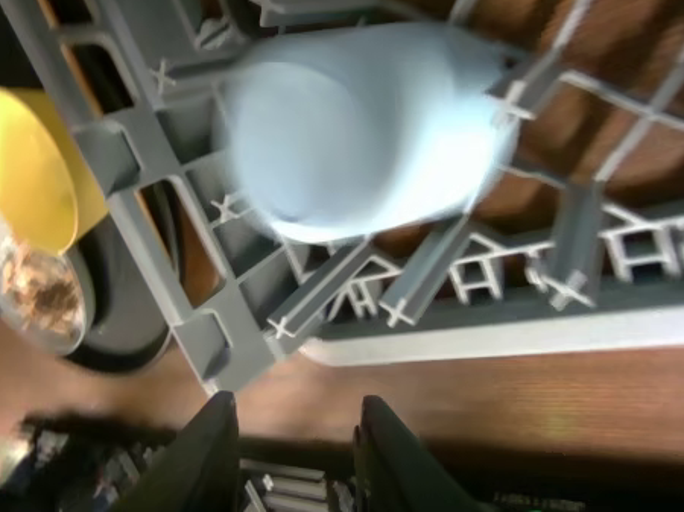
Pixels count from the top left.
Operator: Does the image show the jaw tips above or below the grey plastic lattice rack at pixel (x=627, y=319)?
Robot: below
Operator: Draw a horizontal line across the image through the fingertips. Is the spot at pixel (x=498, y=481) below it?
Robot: yes
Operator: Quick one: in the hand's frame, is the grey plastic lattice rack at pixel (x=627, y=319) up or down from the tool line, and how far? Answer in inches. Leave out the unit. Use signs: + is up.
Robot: -1.5
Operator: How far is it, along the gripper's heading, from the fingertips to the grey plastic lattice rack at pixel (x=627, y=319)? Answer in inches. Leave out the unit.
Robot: 3.6
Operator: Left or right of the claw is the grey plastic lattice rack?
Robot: right
